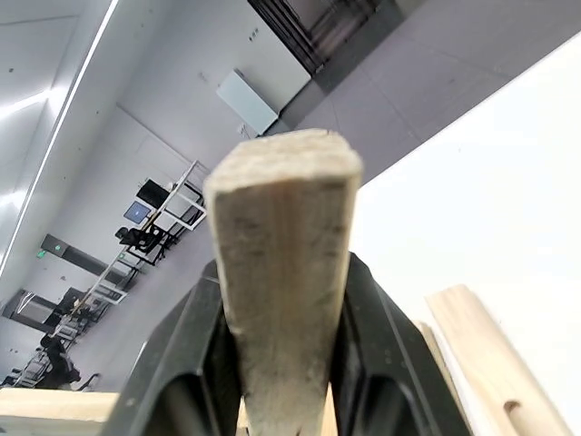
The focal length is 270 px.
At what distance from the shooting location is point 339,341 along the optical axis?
0.060 meters

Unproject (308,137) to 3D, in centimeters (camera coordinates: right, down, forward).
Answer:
(0.4, -2.1, 6.0)

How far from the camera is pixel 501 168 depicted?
0.290 m

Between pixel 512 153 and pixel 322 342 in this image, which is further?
pixel 512 153

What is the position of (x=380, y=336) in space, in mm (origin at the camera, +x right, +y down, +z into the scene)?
(18, 20, 54)

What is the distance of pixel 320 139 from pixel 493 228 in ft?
0.891

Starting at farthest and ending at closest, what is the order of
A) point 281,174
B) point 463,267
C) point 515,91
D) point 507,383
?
point 515,91 → point 463,267 → point 507,383 → point 281,174

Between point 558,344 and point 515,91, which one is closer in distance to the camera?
point 558,344

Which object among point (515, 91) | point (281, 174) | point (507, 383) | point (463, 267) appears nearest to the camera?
point (281, 174)

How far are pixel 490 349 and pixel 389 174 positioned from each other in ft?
0.978

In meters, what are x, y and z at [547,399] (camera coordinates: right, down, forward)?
(0.151, 0.096, 0.157)

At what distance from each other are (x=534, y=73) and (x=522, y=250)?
261mm

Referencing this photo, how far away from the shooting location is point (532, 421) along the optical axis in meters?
0.152

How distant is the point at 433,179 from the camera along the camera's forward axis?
0.357 m

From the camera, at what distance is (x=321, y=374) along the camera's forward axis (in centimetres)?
6.5

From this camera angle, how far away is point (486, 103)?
36.5 cm

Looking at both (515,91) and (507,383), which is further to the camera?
(515,91)

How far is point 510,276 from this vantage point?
22.2 centimetres

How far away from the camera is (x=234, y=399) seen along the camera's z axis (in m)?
0.063

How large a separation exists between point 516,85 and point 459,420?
45.1cm

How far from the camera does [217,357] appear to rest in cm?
5.4

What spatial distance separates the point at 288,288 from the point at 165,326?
0.088ft

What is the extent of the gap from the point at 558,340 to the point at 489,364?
45mm
